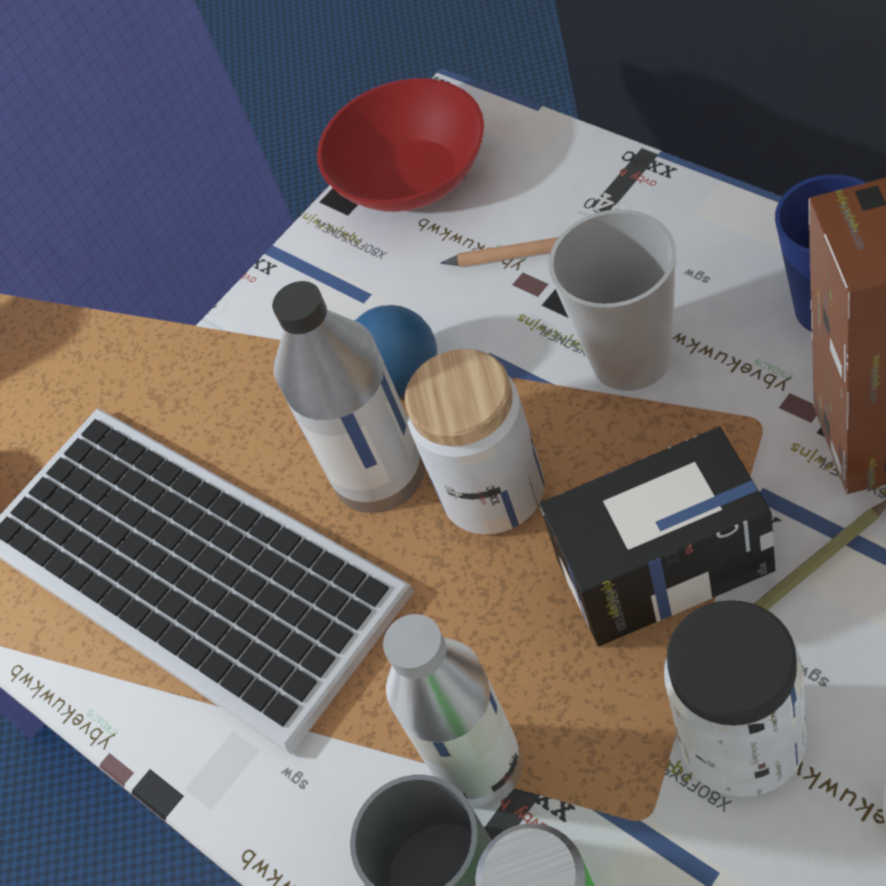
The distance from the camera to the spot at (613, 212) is 93.7 cm.
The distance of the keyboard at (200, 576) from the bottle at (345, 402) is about 17.4 cm.
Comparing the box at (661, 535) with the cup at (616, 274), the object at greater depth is the cup.
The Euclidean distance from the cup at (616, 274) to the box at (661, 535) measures 22.1 cm.
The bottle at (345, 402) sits 87.5 cm from the camera.
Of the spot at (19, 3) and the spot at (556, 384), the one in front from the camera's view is the spot at (556, 384).
